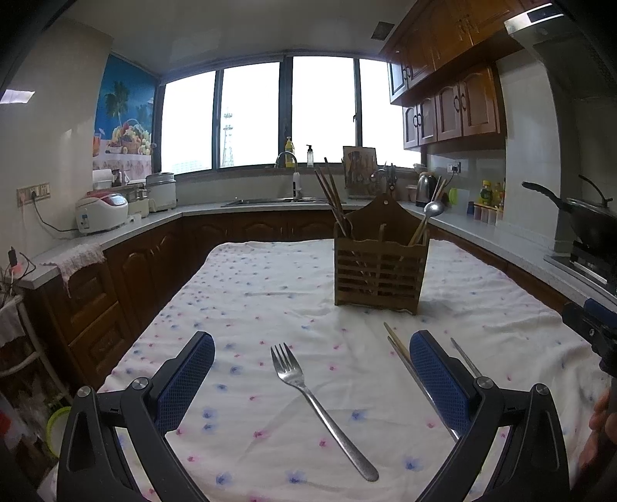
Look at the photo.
Between the flowered tablecloth located at (270, 294) and the metal fork located at (320, 406), the one that comes first in depth is the metal fork.
The distance from the camera to the wooden utensil holder located at (380, 267) is thirty-six centimetres.
The actual distance between the wooden utensil holder located at (380, 267) and the metal fork located at (320, 406) is close to twenty-three centimetres.
The spoon located at (434, 211) has a depth from the camera of thirty-three centimetres.
Comparing the point at (211, 256) with the point at (424, 369), the nearer to the camera is the point at (424, 369).
